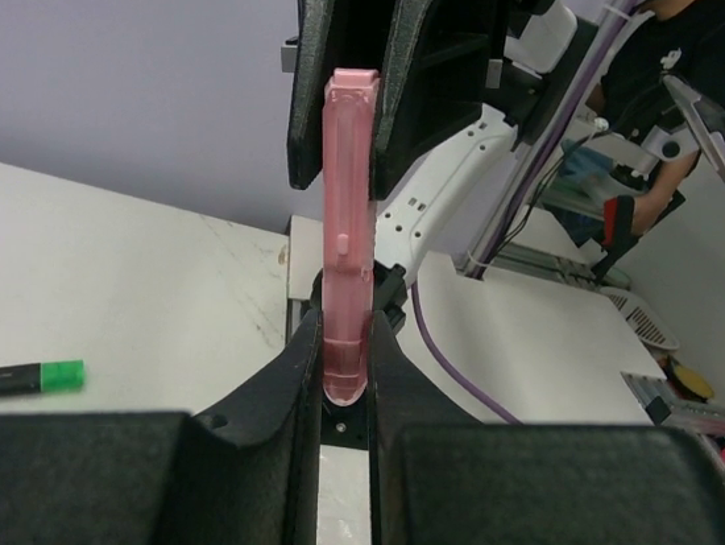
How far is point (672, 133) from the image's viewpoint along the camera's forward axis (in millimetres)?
718

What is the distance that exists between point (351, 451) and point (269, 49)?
48.8 cm

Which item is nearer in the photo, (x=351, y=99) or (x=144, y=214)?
(x=351, y=99)

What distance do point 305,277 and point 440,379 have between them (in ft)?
0.714

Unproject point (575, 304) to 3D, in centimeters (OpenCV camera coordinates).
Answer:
(37.7, 5.6, 90.2)

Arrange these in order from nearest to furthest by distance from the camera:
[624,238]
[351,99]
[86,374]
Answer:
[351,99] < [86,374] < [624,238]

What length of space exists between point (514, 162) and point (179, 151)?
1.575 feet

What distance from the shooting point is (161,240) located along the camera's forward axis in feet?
2.107

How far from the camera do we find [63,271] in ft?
1.784

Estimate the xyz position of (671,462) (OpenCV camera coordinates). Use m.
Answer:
(0.020, 0.012, 0.033)

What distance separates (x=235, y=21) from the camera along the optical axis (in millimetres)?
621

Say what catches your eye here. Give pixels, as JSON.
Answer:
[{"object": "person", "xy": [674, 60]}]

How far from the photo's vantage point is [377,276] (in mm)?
465

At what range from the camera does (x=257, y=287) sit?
0.637 m

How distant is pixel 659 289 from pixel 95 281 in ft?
9.008

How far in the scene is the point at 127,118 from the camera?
67.5 centimetres

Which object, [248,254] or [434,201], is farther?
[248,254]

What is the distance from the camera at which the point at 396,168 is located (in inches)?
4.82
